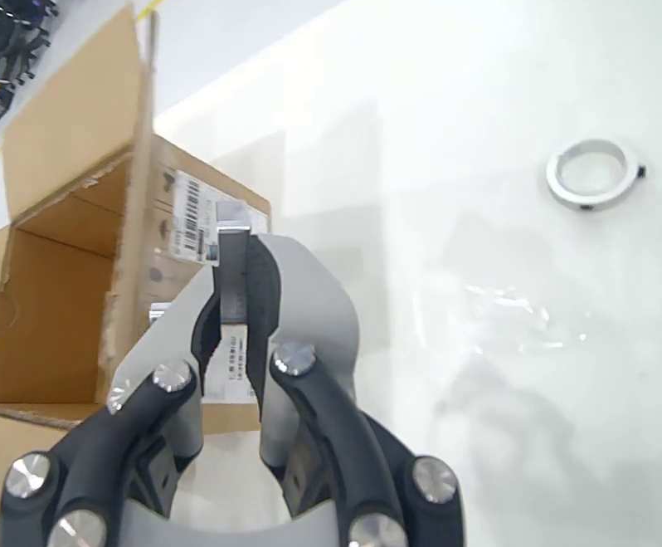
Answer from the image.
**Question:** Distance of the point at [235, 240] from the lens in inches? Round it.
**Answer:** 4

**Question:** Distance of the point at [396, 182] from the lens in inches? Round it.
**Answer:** 14

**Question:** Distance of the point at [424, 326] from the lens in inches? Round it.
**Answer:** 13

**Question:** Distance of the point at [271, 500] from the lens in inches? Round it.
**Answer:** 14

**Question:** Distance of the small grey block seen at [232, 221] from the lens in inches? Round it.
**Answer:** 5

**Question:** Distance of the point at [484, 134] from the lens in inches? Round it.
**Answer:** 13

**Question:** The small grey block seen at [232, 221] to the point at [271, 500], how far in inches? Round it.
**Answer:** 12

